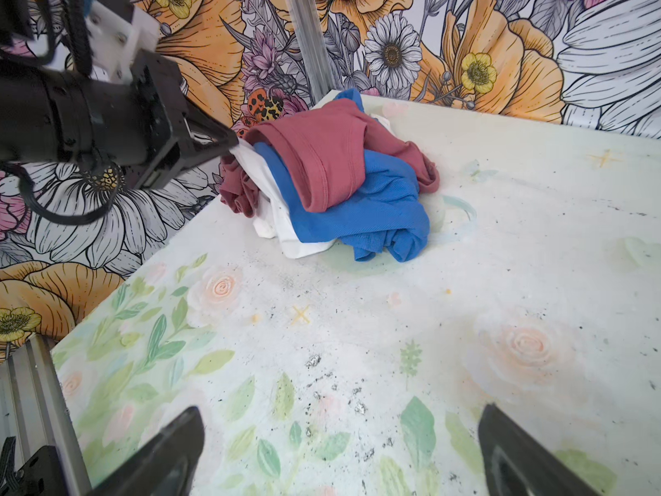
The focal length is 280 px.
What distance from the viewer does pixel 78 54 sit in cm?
21.3

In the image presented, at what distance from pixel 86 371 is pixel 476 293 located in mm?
520

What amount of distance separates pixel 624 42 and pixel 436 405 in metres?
0.453

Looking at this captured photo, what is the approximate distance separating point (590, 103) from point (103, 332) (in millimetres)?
773

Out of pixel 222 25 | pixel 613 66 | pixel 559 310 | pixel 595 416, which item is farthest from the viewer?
pixel 222 25

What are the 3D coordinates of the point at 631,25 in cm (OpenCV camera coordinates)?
(34.6, -23.9, 31.8)

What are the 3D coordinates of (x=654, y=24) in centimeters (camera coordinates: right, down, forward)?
(36.0, -23.2, 30.7)

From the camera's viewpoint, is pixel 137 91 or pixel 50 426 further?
pixel 50 426

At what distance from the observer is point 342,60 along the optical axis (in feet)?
2.080

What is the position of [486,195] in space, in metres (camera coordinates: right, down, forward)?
(0.209, -0.064, 0.365)

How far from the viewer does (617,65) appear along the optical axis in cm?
34.5

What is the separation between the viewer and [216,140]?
0.296 m

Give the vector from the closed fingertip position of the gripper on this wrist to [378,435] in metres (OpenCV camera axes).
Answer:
(0.043, 0.108, 0.157)

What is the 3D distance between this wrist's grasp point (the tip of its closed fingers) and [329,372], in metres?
0.215

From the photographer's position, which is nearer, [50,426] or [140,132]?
[140,132]

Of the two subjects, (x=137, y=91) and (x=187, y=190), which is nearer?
(x=137, y=91)

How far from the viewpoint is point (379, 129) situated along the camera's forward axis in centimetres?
34.8

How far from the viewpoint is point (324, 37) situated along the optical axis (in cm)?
62.6

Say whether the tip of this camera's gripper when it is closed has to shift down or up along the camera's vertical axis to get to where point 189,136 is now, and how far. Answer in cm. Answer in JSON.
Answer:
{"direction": "up", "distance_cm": 13.9}

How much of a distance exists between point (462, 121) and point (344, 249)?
296mm

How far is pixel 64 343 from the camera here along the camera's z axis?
438 millimetres

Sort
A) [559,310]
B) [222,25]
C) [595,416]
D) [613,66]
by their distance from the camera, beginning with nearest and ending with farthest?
[595,416], [559,310], [613,66], [222,25]

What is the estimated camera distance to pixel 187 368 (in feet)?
1.140

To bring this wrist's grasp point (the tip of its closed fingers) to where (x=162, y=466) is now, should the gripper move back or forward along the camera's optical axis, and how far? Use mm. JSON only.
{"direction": "back", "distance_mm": 21}

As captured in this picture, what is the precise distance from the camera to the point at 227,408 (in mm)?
304

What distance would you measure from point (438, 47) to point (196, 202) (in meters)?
0.526

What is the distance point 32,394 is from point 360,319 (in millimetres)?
469
